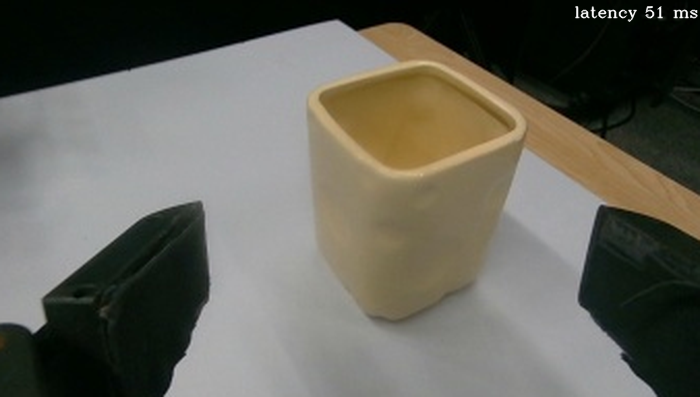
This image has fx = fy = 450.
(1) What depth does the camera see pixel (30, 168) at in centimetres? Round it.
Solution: Around 35 centimeters.
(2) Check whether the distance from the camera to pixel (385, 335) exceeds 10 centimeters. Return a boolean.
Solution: True
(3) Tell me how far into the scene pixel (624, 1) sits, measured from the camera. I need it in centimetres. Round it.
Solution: Around 128 centimeters.
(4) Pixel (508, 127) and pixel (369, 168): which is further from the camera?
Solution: Pixel (508, 127).
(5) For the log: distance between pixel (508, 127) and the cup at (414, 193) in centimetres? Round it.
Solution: Around 6 centimeters.
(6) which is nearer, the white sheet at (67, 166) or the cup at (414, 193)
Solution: The cup.
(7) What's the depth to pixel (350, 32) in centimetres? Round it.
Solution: Around 53 centimeters.
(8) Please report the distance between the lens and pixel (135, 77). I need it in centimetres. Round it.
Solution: Around 45 centimeters.
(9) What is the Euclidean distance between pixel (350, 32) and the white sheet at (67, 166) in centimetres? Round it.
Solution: Around 33 centimeters.
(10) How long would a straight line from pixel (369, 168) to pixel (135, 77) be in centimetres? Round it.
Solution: Around 37 centimeters.
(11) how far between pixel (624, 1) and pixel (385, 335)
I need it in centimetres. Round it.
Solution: Around 144 centimeters.
